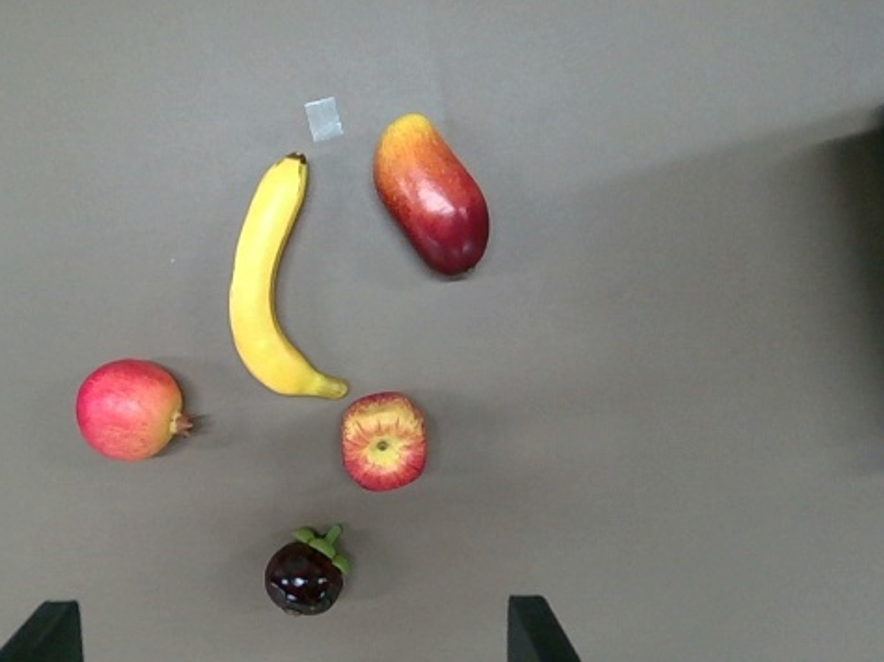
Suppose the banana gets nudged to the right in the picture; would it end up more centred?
yes
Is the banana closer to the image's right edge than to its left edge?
no
